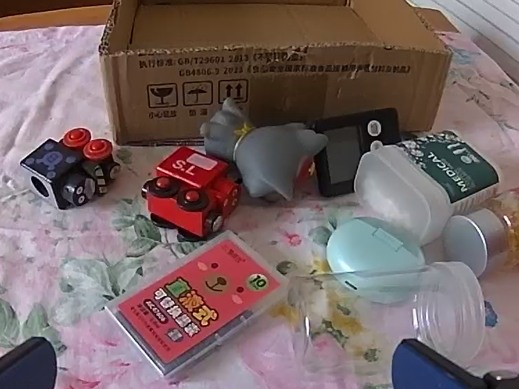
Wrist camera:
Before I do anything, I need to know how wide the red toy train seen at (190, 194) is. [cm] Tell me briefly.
The red toy train seen at (190, 194) measures 5.0 cm across.
